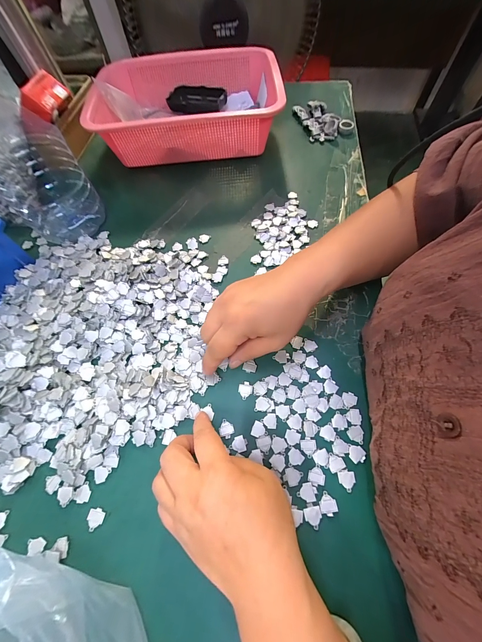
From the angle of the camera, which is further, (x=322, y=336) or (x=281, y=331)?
(x=322, y=336)

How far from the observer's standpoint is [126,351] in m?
0.285

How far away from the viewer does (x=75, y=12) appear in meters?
1.076

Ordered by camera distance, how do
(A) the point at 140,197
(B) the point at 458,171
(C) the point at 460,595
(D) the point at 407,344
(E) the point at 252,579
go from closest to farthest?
(C) the point at 460,595 < (E) the point at 252,579 < (D) the point at 407,344 < (B) the point at 458,171 < (A) the point at 140,197

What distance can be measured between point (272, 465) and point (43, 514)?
0.209m

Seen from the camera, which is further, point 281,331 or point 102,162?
point 102,162

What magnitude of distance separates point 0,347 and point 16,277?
11.2cm

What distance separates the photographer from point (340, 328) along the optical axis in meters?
0.290

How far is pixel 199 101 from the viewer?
46.8 centimetres

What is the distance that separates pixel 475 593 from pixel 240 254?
33.3 centimetres

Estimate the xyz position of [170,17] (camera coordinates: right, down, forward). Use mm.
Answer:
(-136, -582, 490)

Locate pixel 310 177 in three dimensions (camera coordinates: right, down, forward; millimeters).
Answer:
(113, -232, 414)

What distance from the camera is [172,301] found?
311 mm

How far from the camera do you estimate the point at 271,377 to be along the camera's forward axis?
0.268 m

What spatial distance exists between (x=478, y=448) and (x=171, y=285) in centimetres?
29.8

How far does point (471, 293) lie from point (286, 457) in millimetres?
189

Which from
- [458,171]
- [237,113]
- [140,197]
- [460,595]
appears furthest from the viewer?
[140,197]

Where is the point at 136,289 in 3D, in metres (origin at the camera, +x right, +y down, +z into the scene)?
(-0.124, -0.037, 0.304)

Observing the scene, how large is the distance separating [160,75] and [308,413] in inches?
24.27

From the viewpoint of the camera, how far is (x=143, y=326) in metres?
0.297

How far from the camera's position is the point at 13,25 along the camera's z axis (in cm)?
37.0

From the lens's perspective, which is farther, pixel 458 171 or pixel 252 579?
pixel 458 171

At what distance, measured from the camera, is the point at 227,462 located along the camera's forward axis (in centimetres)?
18.6
